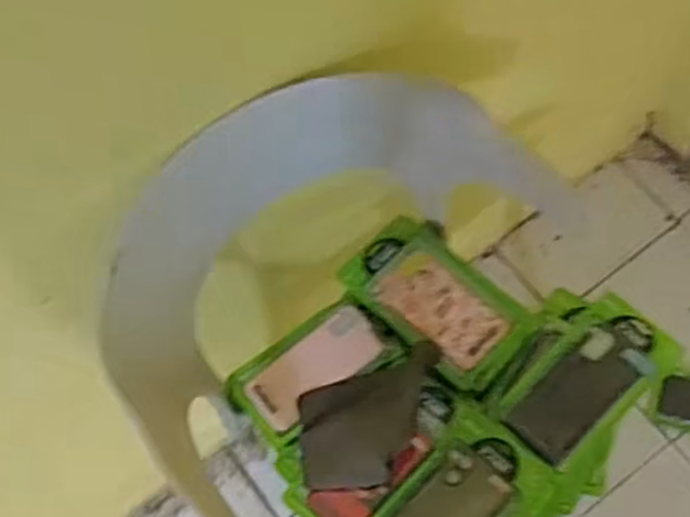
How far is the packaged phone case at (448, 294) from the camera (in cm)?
97.1
